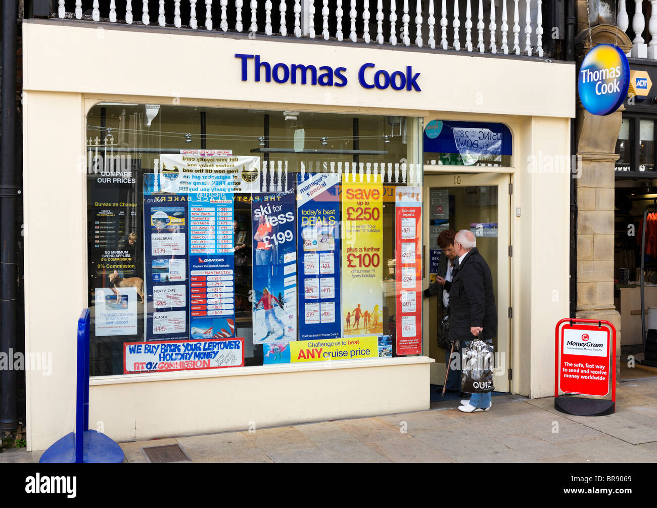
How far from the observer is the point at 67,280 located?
608cm

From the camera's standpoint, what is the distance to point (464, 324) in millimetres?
7258

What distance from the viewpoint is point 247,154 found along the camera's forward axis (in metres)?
6.87

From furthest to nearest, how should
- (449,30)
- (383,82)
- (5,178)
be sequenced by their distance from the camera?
1. (449,30)
2. (383,82)
3. (5,178)

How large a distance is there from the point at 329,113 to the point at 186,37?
64.7 inches

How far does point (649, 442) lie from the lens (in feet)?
20.4

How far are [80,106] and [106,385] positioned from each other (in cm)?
261

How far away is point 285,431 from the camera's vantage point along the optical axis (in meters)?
6.57

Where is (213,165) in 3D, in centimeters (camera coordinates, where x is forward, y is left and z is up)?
(675, 118, 91)

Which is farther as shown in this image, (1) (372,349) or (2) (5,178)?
(1) (372,349)

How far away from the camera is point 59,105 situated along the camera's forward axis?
237 inches

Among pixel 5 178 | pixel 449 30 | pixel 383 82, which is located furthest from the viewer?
pixel 449 30

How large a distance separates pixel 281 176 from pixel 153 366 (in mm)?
2336

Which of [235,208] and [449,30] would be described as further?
[449,30]

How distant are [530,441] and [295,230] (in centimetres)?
315

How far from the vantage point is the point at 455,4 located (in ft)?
24.9

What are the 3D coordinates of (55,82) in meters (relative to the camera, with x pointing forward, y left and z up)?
(5.95, 2.45, 1.55)

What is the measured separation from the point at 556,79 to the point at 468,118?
3.81ft

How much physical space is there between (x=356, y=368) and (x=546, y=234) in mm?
2828

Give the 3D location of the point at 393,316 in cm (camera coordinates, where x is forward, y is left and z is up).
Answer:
(745, -73, -71)

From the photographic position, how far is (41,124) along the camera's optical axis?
5.97 meters

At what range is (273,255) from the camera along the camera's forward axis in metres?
7.01

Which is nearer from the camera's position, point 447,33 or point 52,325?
point 52,325
